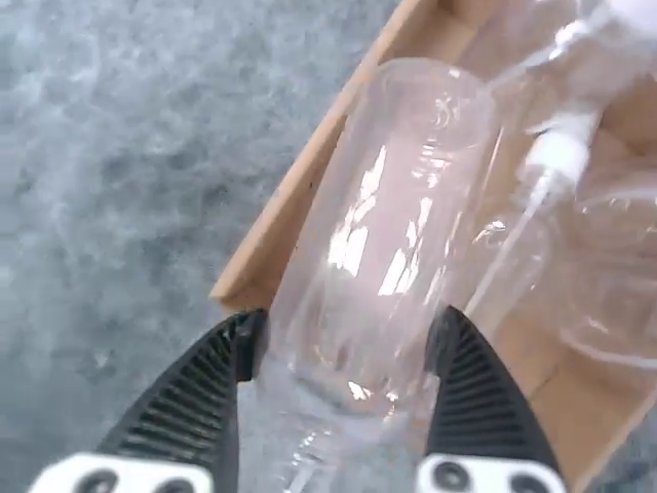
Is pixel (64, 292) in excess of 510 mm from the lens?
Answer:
no
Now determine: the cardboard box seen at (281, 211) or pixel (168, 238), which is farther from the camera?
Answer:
pixel (168, 238)
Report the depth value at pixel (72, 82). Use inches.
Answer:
roughly 8.2 in
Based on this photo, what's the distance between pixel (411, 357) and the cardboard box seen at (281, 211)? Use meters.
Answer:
roughly 0.074 m
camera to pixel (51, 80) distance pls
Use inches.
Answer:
roughly 8.2 in
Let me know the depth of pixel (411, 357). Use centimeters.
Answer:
roughly 13.1 cm
